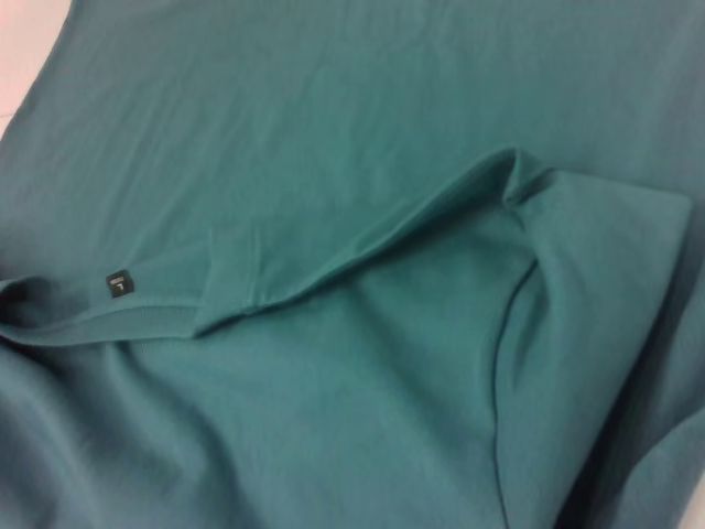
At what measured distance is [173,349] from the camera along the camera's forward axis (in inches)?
13.47

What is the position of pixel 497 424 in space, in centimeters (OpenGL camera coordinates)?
(5.1, -5.8, -24.7)

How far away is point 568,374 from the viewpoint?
0.791 ft

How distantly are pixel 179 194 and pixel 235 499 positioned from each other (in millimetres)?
194

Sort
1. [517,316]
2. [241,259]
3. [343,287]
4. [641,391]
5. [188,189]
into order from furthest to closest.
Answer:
[188,189]
[241,259]
[343,287]
[517,316]
[641,391]

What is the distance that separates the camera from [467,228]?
0.294 m

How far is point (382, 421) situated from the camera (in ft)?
0.880

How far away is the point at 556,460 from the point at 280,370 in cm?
12.9

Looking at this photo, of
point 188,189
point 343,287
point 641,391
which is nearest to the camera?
point 641,391

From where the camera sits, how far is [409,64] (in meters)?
0.364

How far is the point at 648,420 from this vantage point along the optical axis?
0.225 meters

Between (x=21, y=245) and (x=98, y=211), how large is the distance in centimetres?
6.8

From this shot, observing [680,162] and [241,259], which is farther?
[241,259]

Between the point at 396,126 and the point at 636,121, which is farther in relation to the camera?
the point at 396,126

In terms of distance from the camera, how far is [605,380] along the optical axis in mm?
235

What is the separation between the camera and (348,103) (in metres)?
0.372

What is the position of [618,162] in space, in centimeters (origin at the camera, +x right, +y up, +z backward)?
(10.6, 4.3, -27.5)

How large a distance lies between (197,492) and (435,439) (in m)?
0.112

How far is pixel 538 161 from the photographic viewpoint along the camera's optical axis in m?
0.293

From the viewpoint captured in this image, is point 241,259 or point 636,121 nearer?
point 636,121

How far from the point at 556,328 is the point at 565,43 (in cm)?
14.8

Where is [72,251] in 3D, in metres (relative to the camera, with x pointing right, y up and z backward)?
(-0.181, 0.010, -0.425)

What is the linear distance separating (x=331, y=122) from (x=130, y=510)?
8.66 inches
